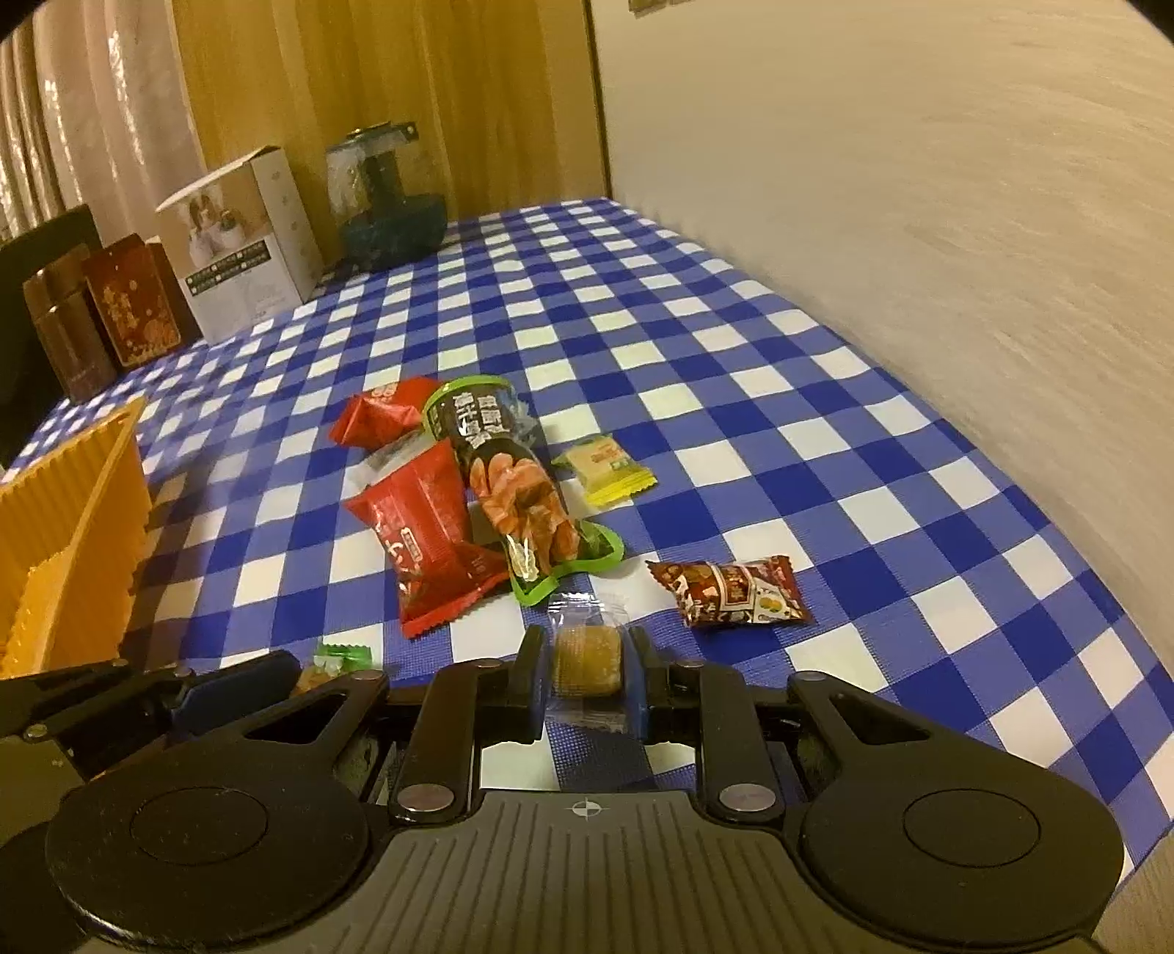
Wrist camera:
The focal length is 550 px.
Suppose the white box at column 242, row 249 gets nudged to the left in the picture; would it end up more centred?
no
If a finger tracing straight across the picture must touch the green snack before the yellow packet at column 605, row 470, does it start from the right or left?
left
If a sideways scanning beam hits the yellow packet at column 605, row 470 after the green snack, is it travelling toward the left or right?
right
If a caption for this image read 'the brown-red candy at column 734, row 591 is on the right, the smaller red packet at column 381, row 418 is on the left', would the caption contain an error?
no
